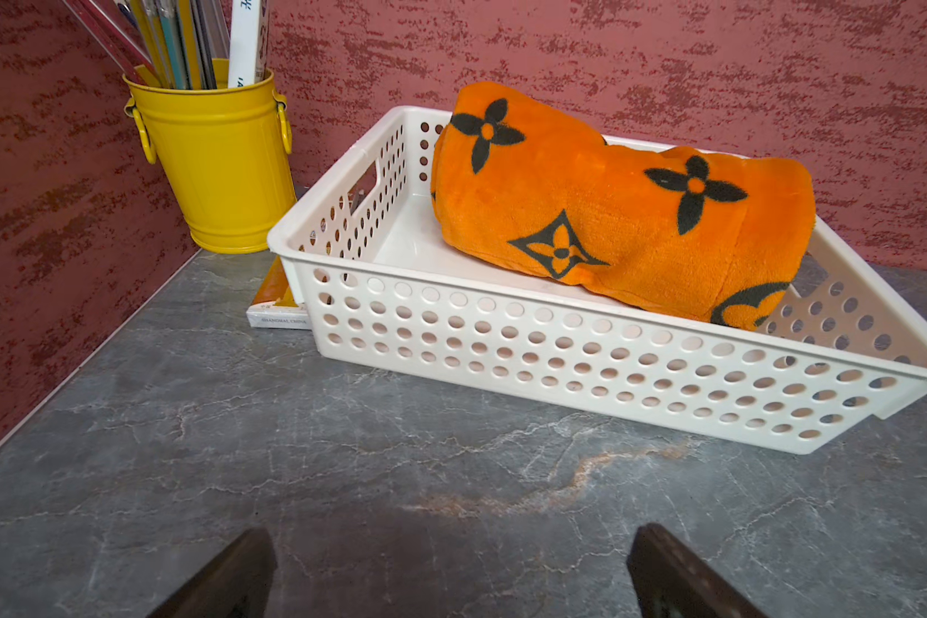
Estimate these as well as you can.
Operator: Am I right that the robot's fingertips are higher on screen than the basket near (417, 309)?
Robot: No
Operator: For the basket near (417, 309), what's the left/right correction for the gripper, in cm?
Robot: Left: 1.9 cm
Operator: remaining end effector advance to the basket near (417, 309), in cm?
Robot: 12.5 cm
